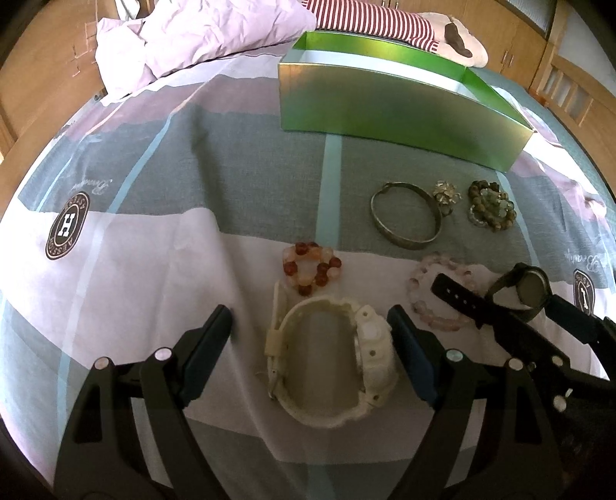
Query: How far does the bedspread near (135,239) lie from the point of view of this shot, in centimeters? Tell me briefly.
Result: The distance from the camera to the bedspread near (135,239) is 14.5 centimeters.
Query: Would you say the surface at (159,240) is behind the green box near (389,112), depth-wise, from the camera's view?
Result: no
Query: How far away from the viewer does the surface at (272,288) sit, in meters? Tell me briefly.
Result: The surface at (272,288) lies at roughly 0.133 meters from the camera.
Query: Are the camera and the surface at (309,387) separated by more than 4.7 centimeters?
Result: yes
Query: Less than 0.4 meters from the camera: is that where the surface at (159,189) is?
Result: yes
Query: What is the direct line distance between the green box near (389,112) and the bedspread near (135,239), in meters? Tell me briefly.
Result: Going straight from the green box near (389,112) to the bedspread near (135,239) covers 0.235 meters.
